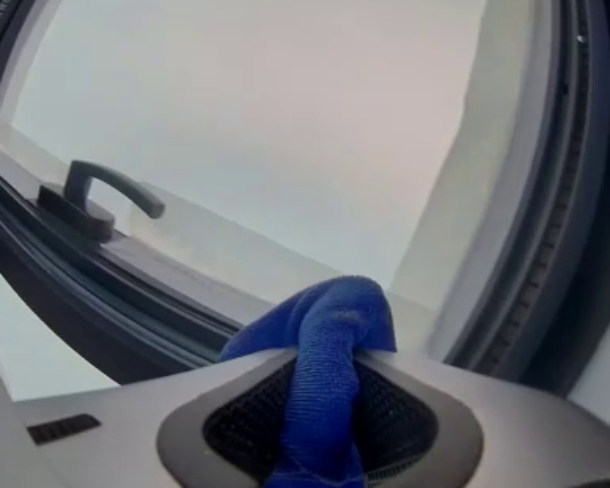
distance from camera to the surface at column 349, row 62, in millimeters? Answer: Around 175 millimeters.
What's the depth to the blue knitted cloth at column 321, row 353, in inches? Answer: Around 4 inches.
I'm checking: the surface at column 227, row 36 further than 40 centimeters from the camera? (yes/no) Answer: No.
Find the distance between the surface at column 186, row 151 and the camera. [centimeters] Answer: Around 20 centimeters.
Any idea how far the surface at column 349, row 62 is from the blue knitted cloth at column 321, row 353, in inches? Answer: Around 9 inches.
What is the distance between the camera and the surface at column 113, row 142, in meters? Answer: Around 0.20 meters.
